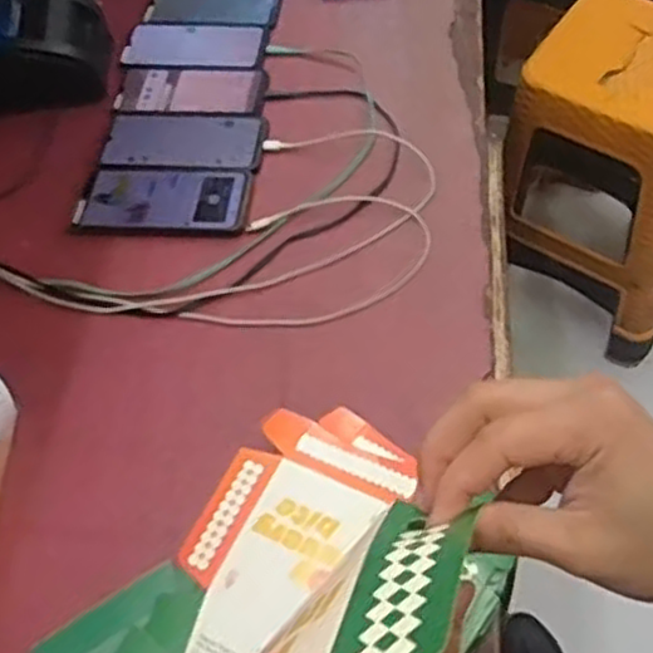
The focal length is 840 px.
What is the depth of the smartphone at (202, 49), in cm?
98.5
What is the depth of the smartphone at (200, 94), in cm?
93.5
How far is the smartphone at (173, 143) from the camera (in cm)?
89.1
